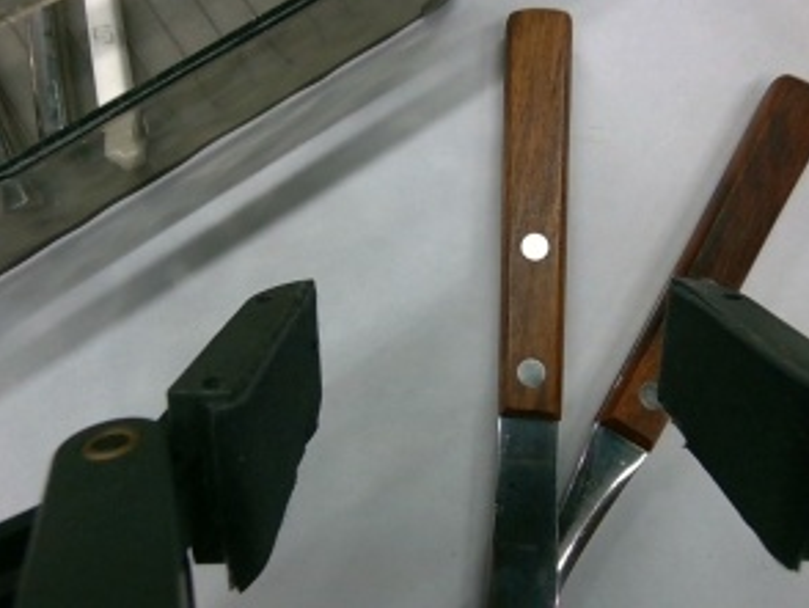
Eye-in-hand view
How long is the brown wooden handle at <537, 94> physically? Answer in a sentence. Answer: Measured end to end, the brown wooden handle at <537, 94> is approximately 0.095 m.
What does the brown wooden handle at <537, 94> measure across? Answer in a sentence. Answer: A gripper closing on the brown wooden handle at <537, 94> needs an opening of about 0.014 m.
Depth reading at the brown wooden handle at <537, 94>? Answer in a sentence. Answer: The depth at the brown wooden handle at <537, 94> is 0.141 m.
